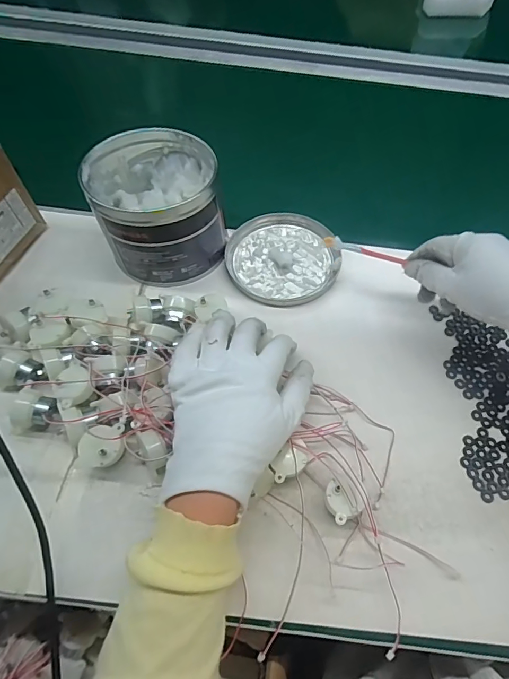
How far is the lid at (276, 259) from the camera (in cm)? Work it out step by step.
Edge pixels: (224, 259), (341, 259)
Actual size ≈ 13.6 cm
Size in pixels = 341 − 224 = 117 px
Focal length ≈ 410 px
Depth = focal length × actual size ÷ size in pixels = 410 × 13.6 ÷ 117 = 47.7 cm
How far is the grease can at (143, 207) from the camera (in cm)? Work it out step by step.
Edge pixels: (154, 128), (155, 286)
Actual size ≈ 17.0 cm
Size in pixels = √((155 − 154)² + (286 − 128)²) = 158 px
Depth = focal length × actual size ÷ size in pixels = 410 × 17.0 ÷ 158 = 44.1 cm
